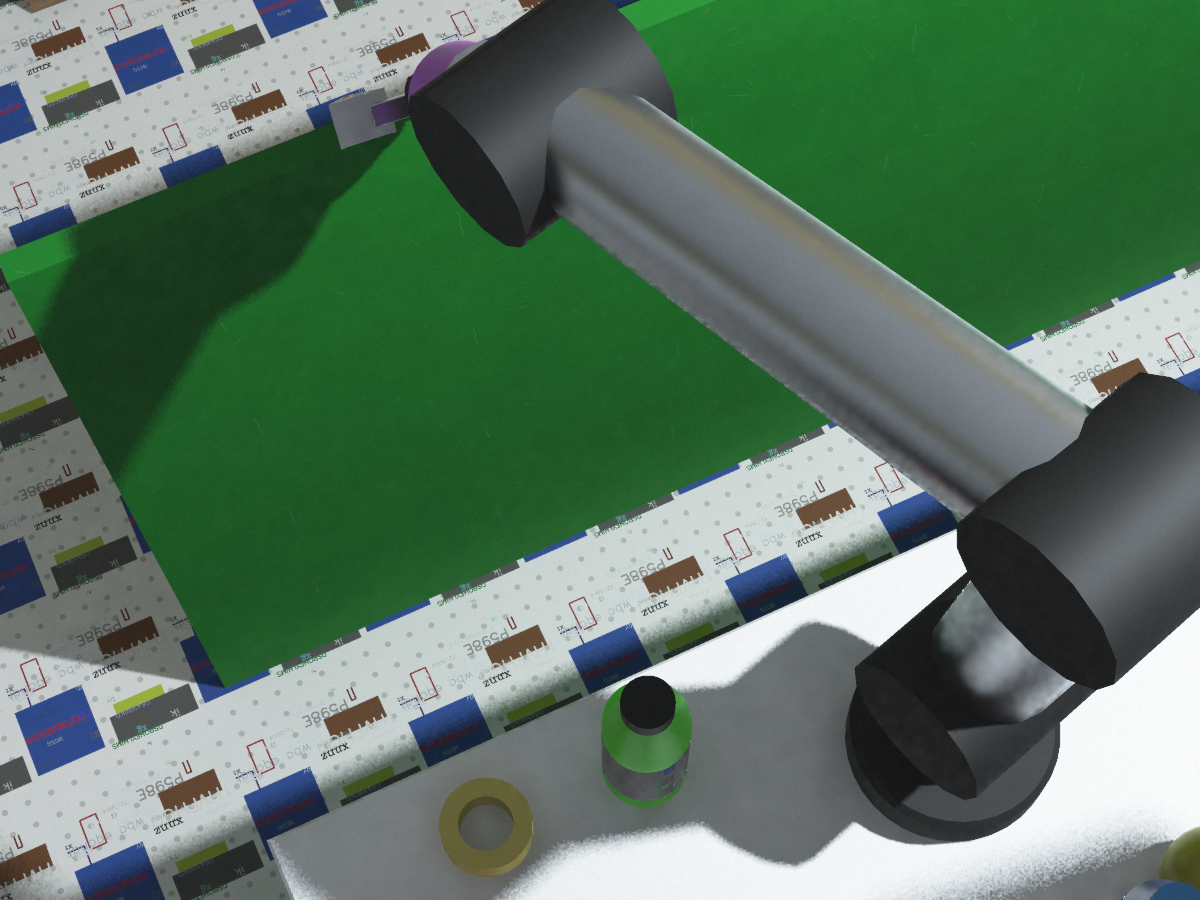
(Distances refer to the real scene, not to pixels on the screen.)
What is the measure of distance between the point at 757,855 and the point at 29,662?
98.3 cm

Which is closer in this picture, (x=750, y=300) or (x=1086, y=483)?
(x=1086, y=483)

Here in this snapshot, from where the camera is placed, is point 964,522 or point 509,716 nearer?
point 964,522

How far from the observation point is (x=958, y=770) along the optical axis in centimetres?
115.7

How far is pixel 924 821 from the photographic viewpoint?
1.260m

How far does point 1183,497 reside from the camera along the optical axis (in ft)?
2.953

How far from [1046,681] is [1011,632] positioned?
0.094 m

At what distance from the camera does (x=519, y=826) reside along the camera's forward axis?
4.175 feet

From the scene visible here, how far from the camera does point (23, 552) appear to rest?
209.0 centimetres

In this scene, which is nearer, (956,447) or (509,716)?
(956,447)

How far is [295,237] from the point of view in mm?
1399

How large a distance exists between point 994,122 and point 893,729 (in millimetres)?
666

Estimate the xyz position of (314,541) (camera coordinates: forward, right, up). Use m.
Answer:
(1.833, -0.236, -0.076)

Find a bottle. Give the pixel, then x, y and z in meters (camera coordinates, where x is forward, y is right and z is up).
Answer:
(645,741), at (1.200, 0.025, -0.158)

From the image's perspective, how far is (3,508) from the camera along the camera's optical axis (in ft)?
6.915

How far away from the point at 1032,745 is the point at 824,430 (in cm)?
98.2

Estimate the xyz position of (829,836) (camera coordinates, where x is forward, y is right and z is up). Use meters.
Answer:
(1.289, 0.134, -0.225)

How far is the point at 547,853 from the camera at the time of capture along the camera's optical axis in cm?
128.6
